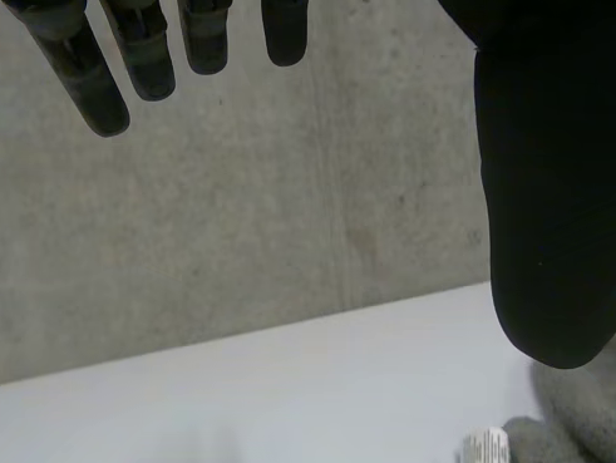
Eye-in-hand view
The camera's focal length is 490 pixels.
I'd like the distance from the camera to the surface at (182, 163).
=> 0.651 metres.
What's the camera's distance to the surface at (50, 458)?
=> 0.448 metres.
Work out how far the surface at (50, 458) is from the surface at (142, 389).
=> 0.132 metres.
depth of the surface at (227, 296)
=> 0.690 metres.
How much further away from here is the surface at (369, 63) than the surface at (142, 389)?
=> 0.118 metres.
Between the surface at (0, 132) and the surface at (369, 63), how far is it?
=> 0.481 metres.
